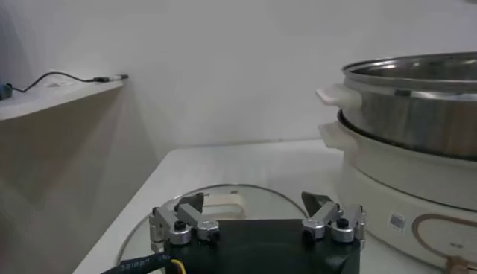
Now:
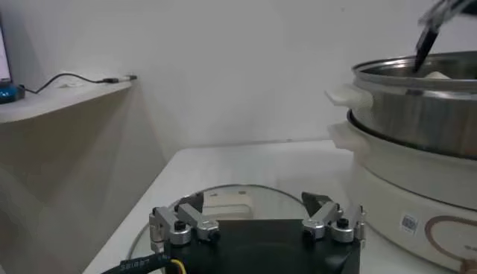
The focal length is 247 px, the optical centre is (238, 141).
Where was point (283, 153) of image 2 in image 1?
[275, 153]
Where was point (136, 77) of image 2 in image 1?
[127, 77]
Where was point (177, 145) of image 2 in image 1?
[169, 145]
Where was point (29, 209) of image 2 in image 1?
[16, 211]
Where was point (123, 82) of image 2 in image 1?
[114, 81]
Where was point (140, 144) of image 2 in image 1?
[131, 143]
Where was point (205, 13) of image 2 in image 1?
[197, 12]
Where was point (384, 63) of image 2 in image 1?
[374, 64]
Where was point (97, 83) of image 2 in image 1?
[87, 82]
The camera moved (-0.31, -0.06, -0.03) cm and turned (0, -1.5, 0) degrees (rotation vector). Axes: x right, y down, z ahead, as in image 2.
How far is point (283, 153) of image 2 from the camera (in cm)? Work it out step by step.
Match in image 1: (275, 153)
Lens distortion: small
With the camera's turn undone = (275, 153) rotated by (0, 1.5, 0) degrees = (282, 153)
Parallax in x = 282 - 283 = -1 px, too small to triangulate
Depth by eye: about 62.5 cm
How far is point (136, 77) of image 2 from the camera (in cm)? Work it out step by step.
Match in image 1: (127, 77)
Lens distortion: small
With the camera's turn undone = (127, 77) rotated by (0, 1.5, 0) degrees = (135, 78)
Parallax in x = 135 - 136 = -1 px, too small to triangulate
Depth by eye: about 67.6 cm
